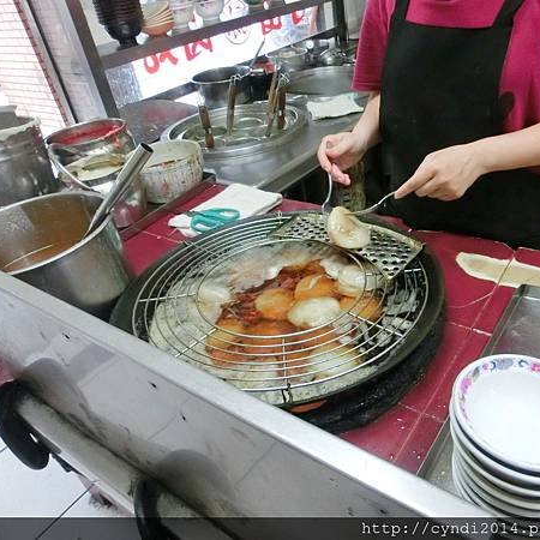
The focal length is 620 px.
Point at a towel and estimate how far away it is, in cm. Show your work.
Location: (233, 201)
Opposite edges: (167, 223), (279, 193)
Size in pixels = √((279 − 167)² + (223 − 193)²) = 116 px
Physical size ≈ 21.9 cm
Depth = focal length × physical size ÷ size in pixels = 620 × 21.9 ÷ 116 = 117.1 cm
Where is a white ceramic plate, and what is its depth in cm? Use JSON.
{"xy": [529, 414], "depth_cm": 69.9}
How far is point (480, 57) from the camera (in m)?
0.970
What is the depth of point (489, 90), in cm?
98.1
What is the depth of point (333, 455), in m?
0.551
